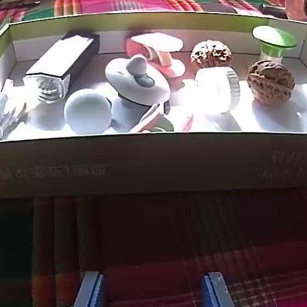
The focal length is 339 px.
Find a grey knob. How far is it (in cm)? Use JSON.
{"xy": [137, 78], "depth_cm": 18.7}
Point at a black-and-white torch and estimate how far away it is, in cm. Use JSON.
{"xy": [59, 68], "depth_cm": 19.1}
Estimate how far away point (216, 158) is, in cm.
14.2
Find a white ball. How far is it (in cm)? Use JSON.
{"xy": [87, 109], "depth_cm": 16.8}
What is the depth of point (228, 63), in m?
0.210
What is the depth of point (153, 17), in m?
0.226
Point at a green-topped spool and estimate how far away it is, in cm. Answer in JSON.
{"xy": [273, 40], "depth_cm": 20.9}
